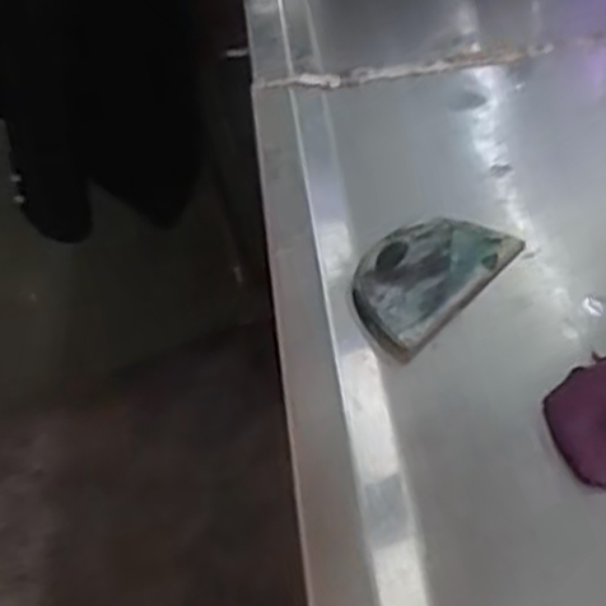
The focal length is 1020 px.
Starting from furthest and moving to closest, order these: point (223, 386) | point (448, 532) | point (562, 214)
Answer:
point (223, 386)
point (562, 214)
point (448, 532)

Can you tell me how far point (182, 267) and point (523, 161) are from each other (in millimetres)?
1010

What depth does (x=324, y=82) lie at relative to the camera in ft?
2.06

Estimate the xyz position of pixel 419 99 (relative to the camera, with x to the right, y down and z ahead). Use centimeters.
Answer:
(7.0, -12.2, 60.6)

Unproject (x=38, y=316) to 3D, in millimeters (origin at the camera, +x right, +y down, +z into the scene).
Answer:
(-398, 20, 1615)

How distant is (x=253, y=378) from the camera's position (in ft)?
4.09

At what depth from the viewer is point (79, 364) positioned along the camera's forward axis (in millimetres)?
1605

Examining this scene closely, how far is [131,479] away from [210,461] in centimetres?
9.4

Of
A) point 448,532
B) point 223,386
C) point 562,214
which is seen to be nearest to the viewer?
point 448,532

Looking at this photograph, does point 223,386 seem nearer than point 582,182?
No

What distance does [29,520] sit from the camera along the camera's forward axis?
46.06 inches

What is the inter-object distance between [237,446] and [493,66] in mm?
623

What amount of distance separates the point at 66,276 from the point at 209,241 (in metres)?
0.24

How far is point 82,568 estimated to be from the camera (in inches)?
44.46

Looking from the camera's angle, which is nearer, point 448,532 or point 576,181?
point 448,532

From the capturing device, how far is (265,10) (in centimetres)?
70.1

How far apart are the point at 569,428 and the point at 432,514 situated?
0.07 m

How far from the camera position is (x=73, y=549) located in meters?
1.14

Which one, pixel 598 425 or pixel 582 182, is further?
pixel 582 182

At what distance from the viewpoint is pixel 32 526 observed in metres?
1.17

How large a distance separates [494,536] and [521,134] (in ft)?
0.90

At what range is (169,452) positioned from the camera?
122.4 centimetres

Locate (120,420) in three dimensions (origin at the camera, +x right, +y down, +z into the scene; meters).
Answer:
(-0.219, 0.143, 1.281)
